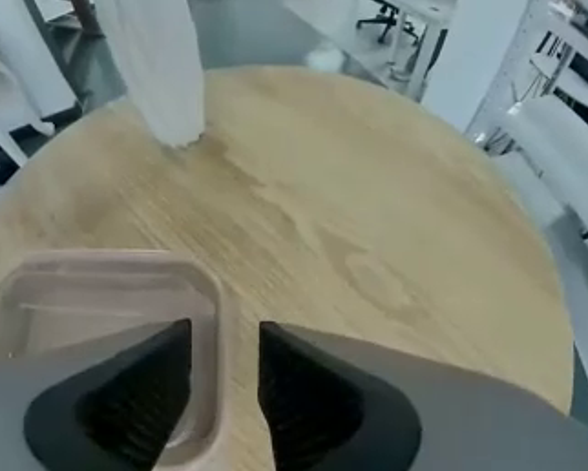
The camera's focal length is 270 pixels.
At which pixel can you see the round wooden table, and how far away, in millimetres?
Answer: (375, 221), 219 millimetres
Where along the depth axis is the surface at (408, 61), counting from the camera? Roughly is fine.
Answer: 1994 millimetres
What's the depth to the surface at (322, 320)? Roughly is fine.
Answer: 183 millimetres
